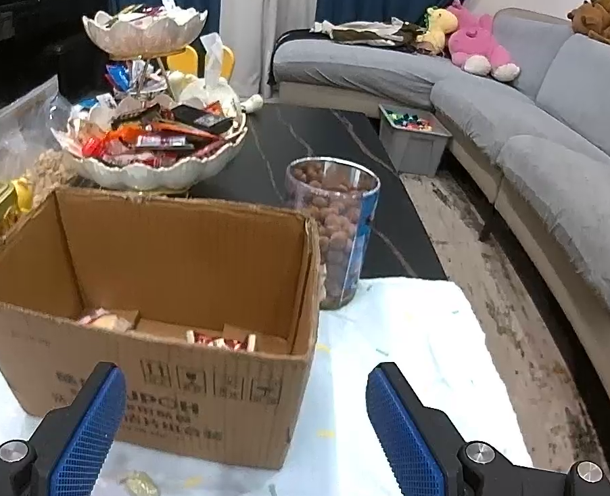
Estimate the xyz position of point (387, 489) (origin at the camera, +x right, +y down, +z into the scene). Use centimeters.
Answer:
(7.3, 19.4, 29.4)

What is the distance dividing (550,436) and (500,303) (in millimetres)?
446

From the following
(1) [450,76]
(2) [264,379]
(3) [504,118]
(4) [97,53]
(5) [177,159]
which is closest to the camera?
(2) [264,379]

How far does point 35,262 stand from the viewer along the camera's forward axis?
11.77 inches

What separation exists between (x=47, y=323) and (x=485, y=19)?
9.340ft

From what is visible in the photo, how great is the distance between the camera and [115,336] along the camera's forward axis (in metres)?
0.205

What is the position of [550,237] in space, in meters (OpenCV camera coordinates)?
(0.665, -0.031, 0.986)

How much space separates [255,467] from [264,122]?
2.589ft

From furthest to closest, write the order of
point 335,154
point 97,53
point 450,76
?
point 97,53 > point 450,76 > point 335,154

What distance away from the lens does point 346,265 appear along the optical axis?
1.417 feet

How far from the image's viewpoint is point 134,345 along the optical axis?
20.8cm

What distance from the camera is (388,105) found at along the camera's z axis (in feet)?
6.097

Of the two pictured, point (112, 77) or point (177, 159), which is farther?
point (112, 77)

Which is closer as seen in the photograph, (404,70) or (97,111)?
(97,111)

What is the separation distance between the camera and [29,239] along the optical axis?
0.937ft

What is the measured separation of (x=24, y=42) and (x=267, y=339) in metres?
1.857

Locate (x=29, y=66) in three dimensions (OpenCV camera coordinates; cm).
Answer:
(-127.4, -88.3, 152.5)

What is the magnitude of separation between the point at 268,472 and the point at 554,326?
1.103m

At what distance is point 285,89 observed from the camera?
187.1cm

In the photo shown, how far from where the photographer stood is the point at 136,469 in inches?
10.89

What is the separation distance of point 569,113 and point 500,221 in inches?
28.47

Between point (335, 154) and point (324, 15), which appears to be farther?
point (324, 15)

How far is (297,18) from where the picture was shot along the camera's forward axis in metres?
2.343
